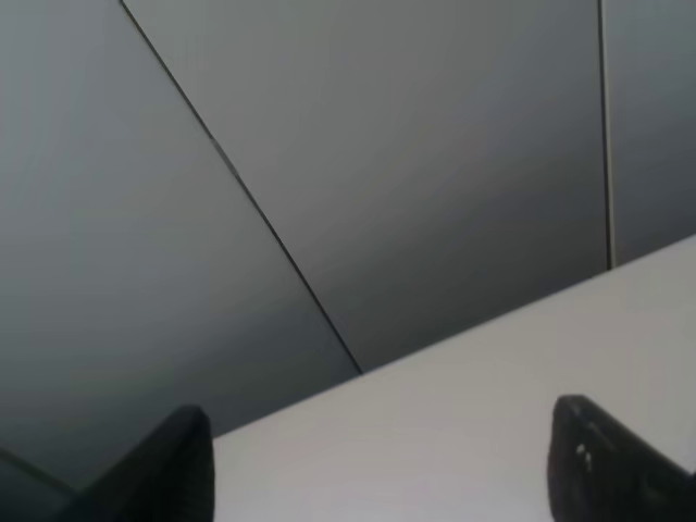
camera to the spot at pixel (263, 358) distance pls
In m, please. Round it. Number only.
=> 0.88
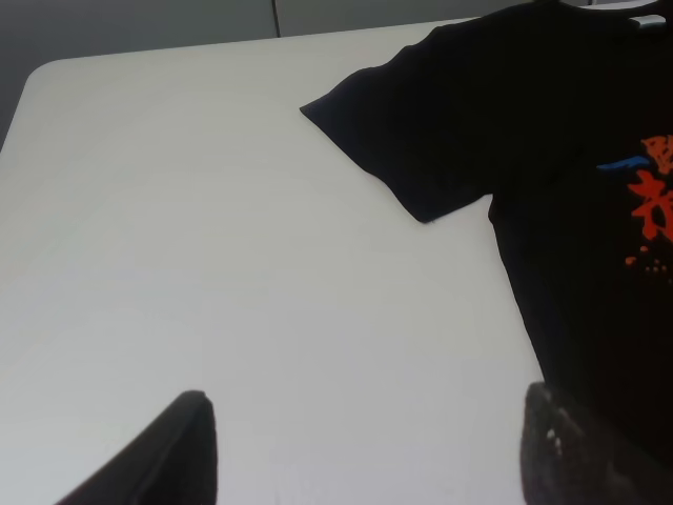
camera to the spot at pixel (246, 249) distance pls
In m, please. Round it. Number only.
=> 0.46
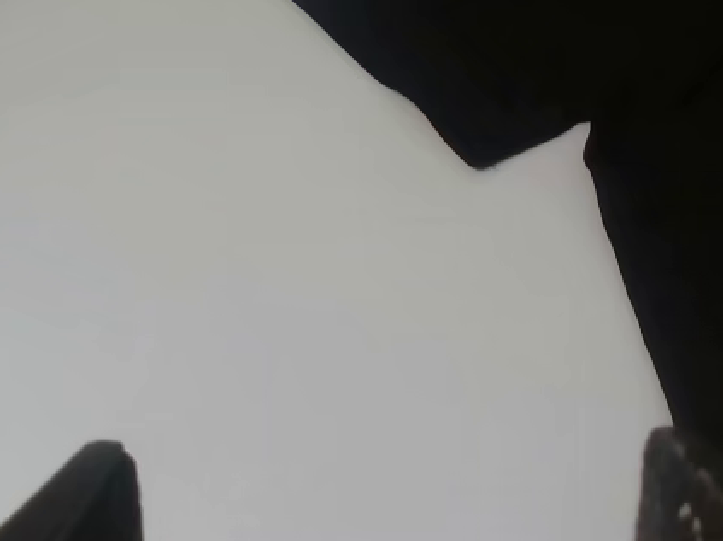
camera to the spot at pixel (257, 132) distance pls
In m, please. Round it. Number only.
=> 0.49
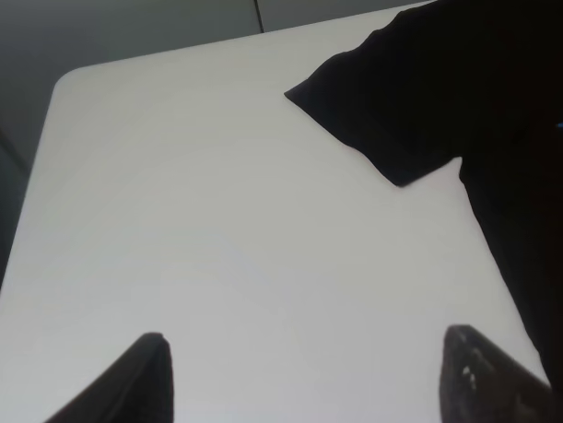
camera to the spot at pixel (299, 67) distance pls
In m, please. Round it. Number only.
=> 0.59
